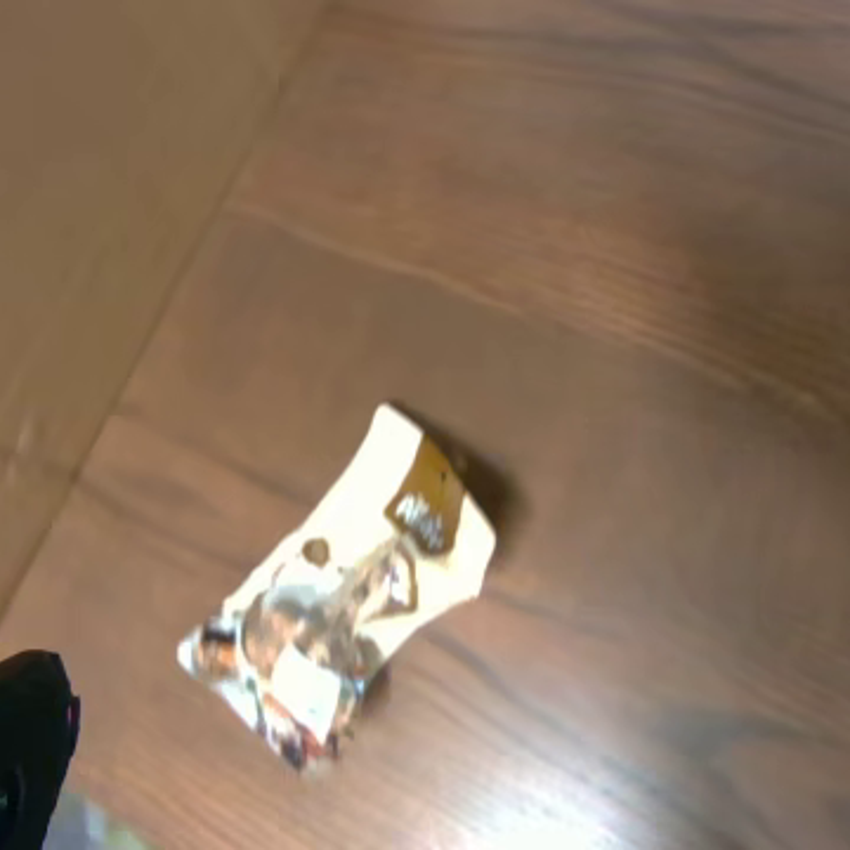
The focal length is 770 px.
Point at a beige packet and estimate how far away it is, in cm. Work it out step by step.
Location: (386, 556)
Edges: (244, 719), (453, 470)
Span in the image = √((453 - 244)² + (719 - 470)²) = 325 px
Real span ≈ 21.2 cm
Depth = focal length × real span / span in the image = 770 × 21.2 / 325 = 50.2 cm
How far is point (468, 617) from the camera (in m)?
0.513
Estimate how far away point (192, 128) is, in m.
0.611
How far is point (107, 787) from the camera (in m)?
0.549
